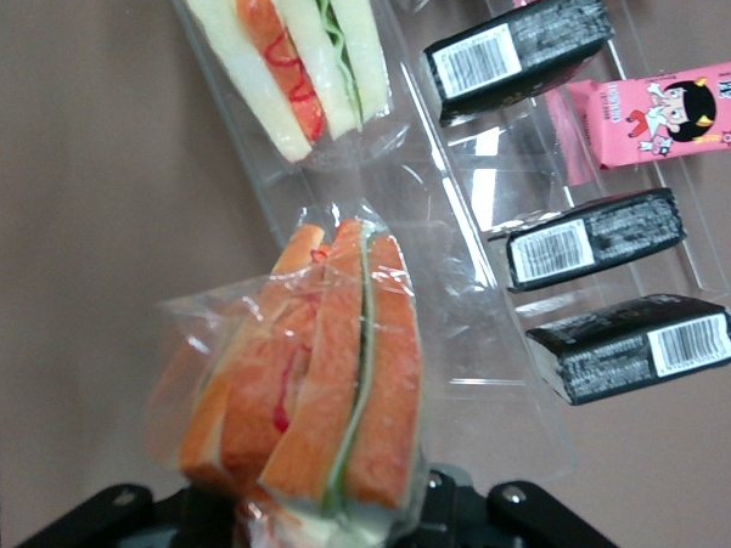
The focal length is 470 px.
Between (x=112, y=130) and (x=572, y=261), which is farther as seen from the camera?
(x=112, y=130)

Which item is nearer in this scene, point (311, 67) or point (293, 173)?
point (311, 67)

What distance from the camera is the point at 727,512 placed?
1.136 ft

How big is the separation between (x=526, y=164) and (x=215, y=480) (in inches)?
11.48

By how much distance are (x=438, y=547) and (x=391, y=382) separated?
34mm

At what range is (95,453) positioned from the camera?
0.351 meters

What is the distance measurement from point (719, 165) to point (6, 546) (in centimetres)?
59.8

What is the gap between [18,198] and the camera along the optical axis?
339mm

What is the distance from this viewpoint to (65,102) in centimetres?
33.4

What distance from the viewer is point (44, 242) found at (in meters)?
0.341

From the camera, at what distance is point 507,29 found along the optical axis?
18.7 centimetres

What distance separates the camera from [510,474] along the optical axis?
32.7 centimetres

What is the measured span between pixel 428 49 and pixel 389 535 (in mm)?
176

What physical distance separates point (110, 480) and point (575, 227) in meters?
0.368

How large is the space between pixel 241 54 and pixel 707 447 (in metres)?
0.407

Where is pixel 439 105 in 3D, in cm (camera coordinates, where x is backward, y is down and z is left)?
(-19.4, -7.0, -3.1)

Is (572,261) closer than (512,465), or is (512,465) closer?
(572,261)

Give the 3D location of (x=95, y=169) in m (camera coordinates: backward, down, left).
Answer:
(-0.337, -0.075, 0.194)

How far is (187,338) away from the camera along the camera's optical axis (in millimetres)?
123

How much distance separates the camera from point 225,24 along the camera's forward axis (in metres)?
0.140

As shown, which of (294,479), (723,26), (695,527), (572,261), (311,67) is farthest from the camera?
(695,527)

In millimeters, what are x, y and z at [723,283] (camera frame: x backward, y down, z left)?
(-335, 7, -261)

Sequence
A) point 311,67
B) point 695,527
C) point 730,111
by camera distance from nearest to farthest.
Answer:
point 311,67 → point 730,111 → point 695,527
